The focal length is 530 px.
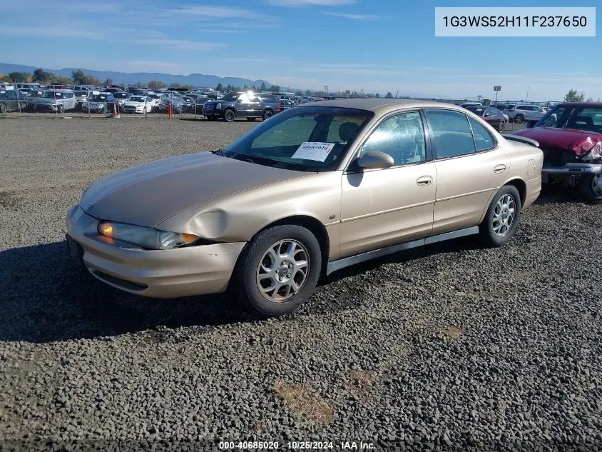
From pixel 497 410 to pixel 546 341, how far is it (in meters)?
1.05

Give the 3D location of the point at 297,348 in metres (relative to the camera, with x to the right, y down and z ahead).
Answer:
(-0.02, 0.81, 3.52)

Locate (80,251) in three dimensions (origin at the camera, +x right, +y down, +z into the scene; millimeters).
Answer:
(-1590, 185, 3831)

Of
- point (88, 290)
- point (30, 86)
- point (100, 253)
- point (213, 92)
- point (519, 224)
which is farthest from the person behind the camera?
point (213, 92)

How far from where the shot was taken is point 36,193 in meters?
7.89

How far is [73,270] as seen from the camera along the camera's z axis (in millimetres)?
4710

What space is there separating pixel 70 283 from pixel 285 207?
199cm

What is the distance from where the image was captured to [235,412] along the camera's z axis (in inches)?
111

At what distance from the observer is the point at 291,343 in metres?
3.59

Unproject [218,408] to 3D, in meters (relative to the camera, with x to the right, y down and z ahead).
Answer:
(-0.44, 0.98, 2.85)

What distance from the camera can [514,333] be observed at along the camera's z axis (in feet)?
12.5

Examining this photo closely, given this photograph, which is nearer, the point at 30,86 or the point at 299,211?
the point at 299,211

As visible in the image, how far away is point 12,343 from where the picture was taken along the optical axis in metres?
3.41

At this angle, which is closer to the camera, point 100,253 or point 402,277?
point 100,253

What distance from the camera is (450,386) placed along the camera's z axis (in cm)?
312

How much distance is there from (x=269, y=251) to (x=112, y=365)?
127cm

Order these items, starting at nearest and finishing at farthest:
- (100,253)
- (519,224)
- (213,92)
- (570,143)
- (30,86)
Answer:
(100,253), (519,224), (570,143), (30,86), (213,92)

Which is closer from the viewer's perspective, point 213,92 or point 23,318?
point 23,318

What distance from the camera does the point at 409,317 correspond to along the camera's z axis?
4.04m

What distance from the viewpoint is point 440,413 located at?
9.42ft

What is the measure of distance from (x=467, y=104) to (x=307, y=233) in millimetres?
34376

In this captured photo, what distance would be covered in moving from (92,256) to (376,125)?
250cm

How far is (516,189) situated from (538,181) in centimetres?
57
